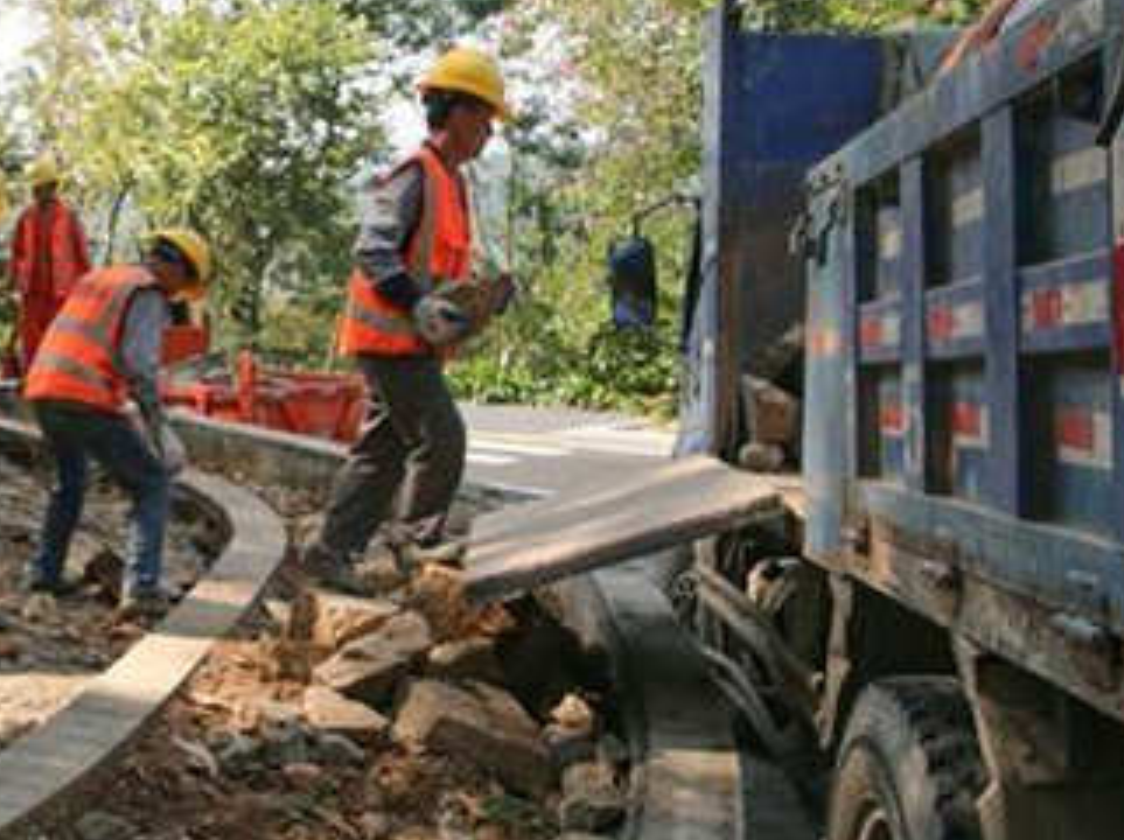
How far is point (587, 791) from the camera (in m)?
4.14
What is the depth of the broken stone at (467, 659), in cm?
512.5
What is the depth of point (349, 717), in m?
4.63
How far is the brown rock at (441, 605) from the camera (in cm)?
541.0
